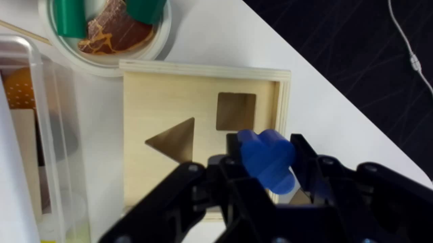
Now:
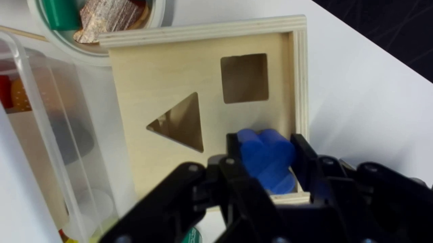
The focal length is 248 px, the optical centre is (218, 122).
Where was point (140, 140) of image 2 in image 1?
[137, 152]
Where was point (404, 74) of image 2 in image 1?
[360, 121]
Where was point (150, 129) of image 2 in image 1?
[148, 144]
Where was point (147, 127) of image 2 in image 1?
[145, 142]
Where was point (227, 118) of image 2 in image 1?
[216, 142]
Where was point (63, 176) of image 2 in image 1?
[54, 176]
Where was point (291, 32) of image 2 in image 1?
[278, 82]
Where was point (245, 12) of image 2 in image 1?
[237, 49]
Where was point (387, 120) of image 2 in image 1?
[343, 158]
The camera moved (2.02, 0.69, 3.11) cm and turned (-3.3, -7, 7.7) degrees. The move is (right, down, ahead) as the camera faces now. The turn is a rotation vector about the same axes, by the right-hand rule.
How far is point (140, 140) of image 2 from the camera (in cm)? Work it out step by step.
Same point in image 1: (137, 152)
Lens distortion: small
Without the rotation = (137, 152) rotated by (3.3, 7, -7.7) degrees = (173, 145)
Parallax in x = 173 - 140 = 33 px
Pixels from centre = 173 - 218 = -45 px
Depth = (focal length × move right - pixels from centre × move ahead) / parallax = (248 × 2.02 - (-45) × 3.11) / 33 = (500.96 - (-139.95)) / 33 = 640.91 / 33 = 19.4 cm
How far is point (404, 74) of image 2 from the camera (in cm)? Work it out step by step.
Same point in image 1: (360, 121)
Lens distortion: small
Without the rotation = (360, 121) rotated by (3.3, 7, -7.7) degrees = (402, 83)
Parallax in y = 83 - 74 = 9 px, too small to triangulate
Estimated depth ≈ 31.4 cm
